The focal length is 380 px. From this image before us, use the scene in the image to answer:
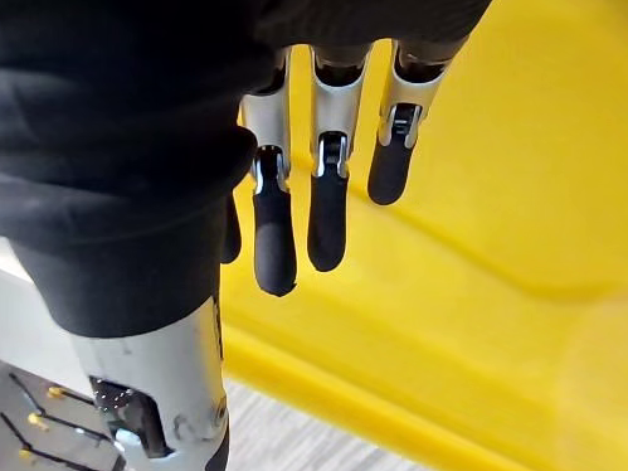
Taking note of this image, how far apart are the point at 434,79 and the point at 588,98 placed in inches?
4.33

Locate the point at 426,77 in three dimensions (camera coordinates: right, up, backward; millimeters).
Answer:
(33, 48, -118)

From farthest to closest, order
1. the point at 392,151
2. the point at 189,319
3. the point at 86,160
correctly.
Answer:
the point at 392,151 → the point at 189,319 → the point at 86,160

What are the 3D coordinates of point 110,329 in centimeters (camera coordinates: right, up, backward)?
(-3.4, -1.6, -6.0)

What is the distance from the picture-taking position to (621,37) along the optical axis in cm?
17.5

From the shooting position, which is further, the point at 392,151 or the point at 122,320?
the point at 392,151

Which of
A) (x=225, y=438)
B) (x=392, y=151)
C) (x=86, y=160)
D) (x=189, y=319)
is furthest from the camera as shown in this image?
(x=392, y=151)

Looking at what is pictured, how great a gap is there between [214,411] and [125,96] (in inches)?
2.72

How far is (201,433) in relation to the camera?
0.081 meters

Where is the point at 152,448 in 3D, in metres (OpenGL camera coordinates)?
(-0.034, -0.045, -0.077)

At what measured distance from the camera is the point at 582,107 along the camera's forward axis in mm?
188

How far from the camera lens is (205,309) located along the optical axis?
69 mm

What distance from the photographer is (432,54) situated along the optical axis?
10.4cm

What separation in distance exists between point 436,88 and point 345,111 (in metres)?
0.029

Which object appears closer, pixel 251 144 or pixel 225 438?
pixel 251 144

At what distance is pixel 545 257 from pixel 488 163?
6.6cm

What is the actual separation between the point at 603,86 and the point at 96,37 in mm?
215

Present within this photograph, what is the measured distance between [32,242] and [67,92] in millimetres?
23

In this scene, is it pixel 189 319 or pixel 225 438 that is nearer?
pixel 189 319

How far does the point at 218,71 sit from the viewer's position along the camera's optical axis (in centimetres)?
4.8

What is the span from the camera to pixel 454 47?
0.099 metres

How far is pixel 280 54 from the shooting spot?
3.54 inches

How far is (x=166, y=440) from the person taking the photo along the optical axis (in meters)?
0.077
